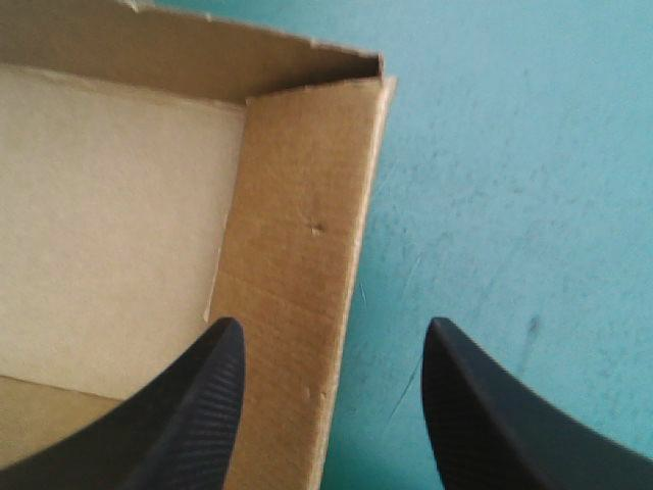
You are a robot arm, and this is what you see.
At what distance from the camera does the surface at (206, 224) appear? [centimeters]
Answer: 28.2 centimeters
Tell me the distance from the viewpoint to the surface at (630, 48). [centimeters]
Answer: 28.8 centimeters
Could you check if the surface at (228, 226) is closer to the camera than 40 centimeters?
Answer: yes
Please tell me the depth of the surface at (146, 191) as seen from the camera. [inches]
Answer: 11.2 inches
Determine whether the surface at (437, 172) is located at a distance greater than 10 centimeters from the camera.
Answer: yes
